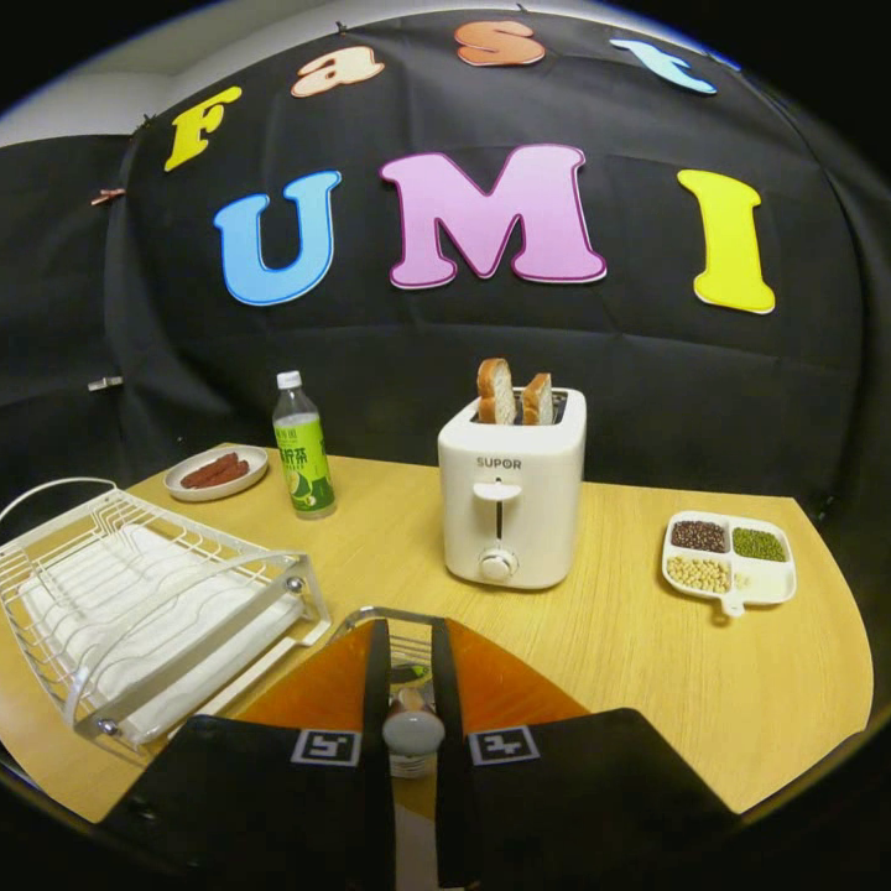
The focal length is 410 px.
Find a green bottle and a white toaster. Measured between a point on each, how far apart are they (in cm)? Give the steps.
Green bottle: at (297, 422), depth ≈ 45.9 cm
White toaster: at (506, 462), depth ≈ 29.4 cm
Offset across the image ≈ 21.2 cm
Depth offset = 45.9 − 29.4 = 16.5 cm
Distance = √(offset across the image² + depth offset²) = √(21.2² + 16.5²) = 26.9 cm
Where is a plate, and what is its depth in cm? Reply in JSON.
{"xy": [253, 453], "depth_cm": 72.3}
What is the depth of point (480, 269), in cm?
54.0
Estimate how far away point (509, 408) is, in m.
0.38
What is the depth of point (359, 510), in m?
0.53
